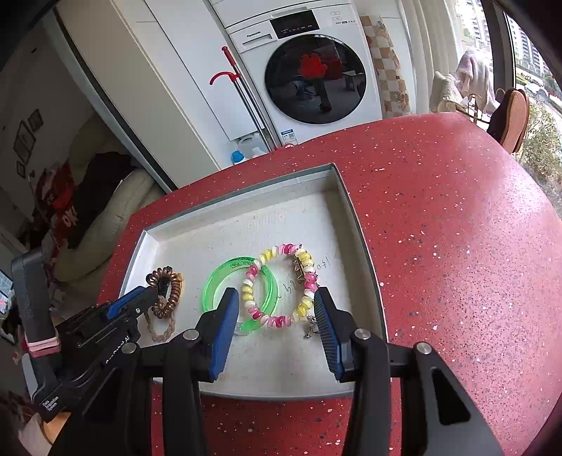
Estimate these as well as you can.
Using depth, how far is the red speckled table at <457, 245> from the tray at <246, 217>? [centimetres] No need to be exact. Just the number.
24
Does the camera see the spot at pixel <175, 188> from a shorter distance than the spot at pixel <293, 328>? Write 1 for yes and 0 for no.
0
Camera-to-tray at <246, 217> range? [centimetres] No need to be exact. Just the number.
27
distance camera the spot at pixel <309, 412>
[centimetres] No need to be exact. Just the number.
12
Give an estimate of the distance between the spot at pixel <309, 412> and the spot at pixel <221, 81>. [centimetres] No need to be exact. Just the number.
121
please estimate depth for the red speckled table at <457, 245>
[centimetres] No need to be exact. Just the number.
15
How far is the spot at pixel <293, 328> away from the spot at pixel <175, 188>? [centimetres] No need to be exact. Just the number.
106
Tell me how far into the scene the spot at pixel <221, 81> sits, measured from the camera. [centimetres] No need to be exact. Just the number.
84
